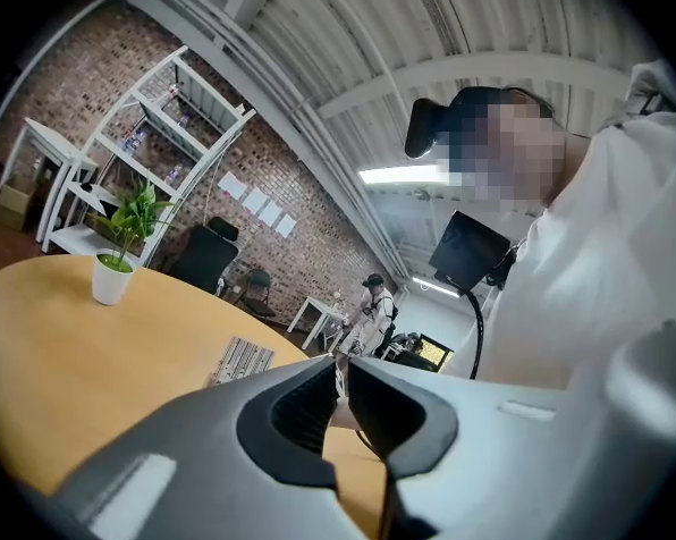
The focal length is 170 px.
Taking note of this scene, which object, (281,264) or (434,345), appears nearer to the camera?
(281,264)

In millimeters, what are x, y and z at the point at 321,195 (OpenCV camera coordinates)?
(-279, -1257, 2750)

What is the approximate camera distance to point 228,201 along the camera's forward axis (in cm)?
186.3

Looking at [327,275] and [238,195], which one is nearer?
[238,195]

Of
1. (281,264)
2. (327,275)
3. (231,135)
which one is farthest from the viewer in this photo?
(327,275)

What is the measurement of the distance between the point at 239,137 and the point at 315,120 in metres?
0.970

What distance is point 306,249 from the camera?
2891 mm

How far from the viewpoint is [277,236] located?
96.74 inches

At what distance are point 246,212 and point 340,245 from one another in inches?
73.30

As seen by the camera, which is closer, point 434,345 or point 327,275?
point 327,275

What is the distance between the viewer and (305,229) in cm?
275.5

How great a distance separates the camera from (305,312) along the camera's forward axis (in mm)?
3252

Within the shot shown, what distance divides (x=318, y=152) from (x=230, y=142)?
4.233 feet

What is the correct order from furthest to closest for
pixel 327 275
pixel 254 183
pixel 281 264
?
pixel 327 275, pixel 281 264, pixel 254 183

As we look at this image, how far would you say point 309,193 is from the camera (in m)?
2.575

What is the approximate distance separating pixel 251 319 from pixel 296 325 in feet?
8.491

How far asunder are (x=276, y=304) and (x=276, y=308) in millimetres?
63

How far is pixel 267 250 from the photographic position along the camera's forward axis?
241.1 cm

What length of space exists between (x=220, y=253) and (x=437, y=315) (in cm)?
497.7

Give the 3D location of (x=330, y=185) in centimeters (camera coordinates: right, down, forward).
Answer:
(-12.6, -142.5, 271.0)

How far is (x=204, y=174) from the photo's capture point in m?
1.565

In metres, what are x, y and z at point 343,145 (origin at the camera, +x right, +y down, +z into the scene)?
(0.076, -1.989, 2.390)

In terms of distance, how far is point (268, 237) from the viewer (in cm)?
236.6
